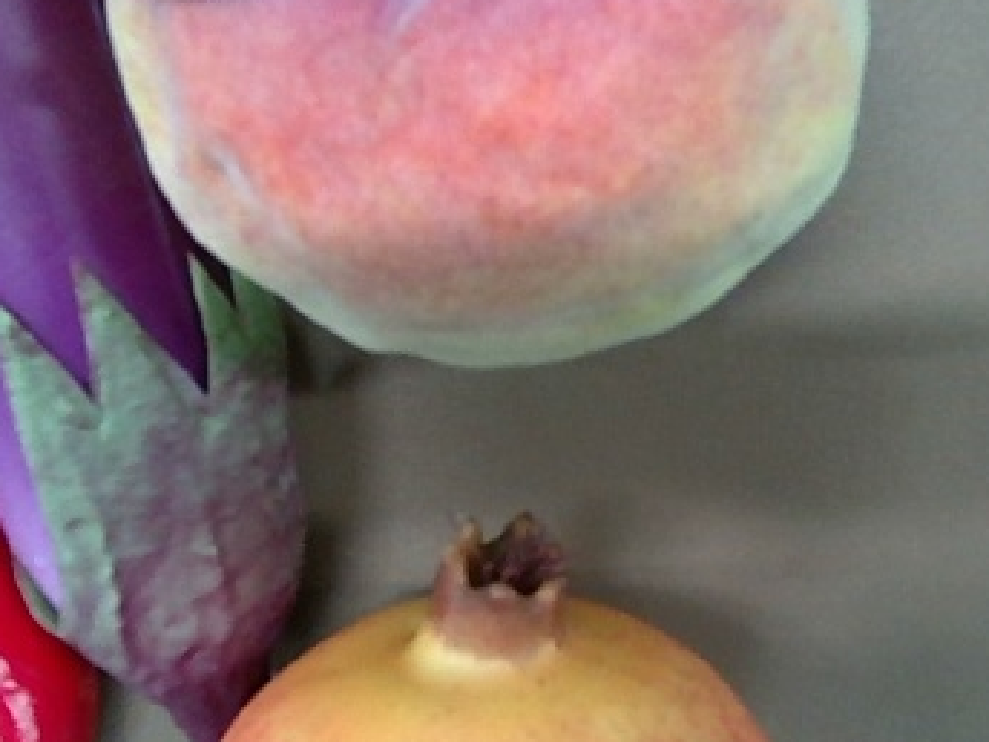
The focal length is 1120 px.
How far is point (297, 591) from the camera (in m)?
0.17
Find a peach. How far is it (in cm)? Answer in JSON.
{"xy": [518, 145], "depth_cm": 8.9}
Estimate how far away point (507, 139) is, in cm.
8.9
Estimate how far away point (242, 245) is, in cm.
10.0
